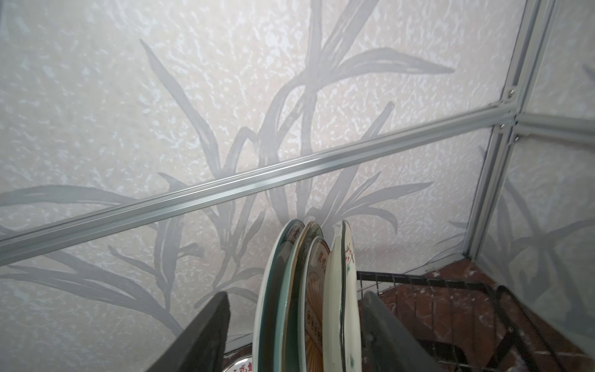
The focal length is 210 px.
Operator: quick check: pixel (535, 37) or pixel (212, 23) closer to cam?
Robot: pixel (212, 23)
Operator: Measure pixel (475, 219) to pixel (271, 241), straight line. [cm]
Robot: 55.8
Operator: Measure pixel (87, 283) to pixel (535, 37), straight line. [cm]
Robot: 92.1
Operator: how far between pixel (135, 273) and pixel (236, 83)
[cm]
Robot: 38.2
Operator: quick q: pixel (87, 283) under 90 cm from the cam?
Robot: yes
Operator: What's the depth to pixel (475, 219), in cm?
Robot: 56.9
